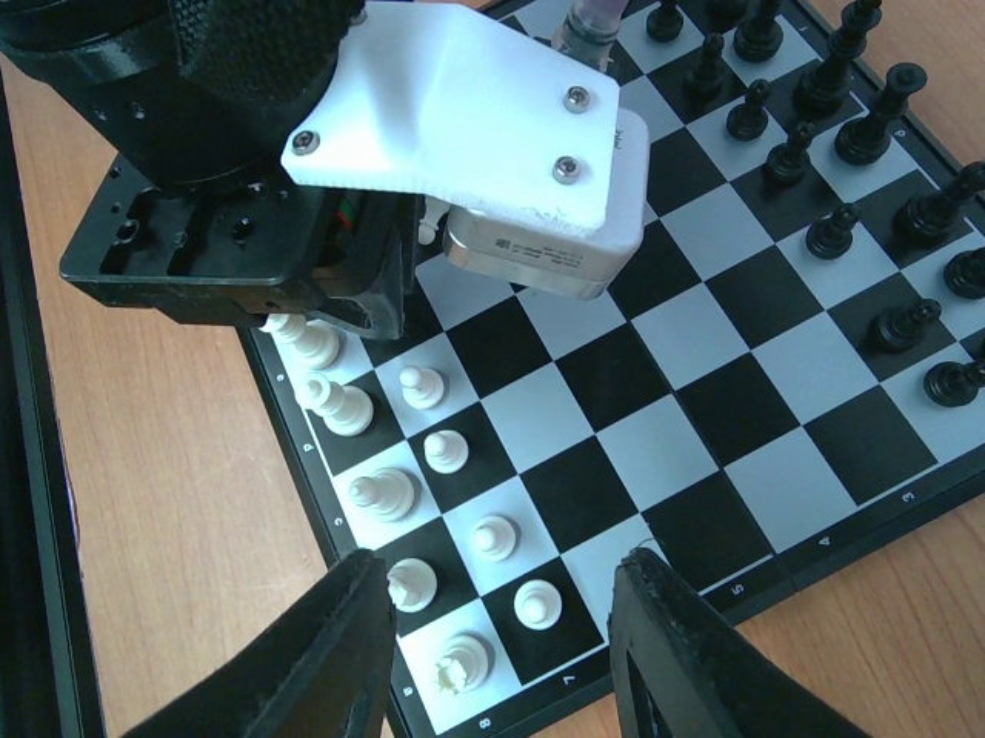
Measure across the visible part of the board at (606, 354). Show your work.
Actual size ≈ 28.0 cm
Edge pixels: (310, 515), (954, 167)
Size in pixels = √((954 - 310)² + (515 - 167)²) = 732 px
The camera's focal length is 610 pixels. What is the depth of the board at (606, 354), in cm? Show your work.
Depth = focal length × actual size / size in pixels = 610 × 28.0 / 732 = 23.3 cm
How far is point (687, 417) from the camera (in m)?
0.22
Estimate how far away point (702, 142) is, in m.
0.25
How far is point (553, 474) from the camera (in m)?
0.22
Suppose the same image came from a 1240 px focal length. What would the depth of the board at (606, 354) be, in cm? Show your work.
Depth = focal length × actual size / size in pixels = 1240 × 28.0 / 732 = 47.4 cm
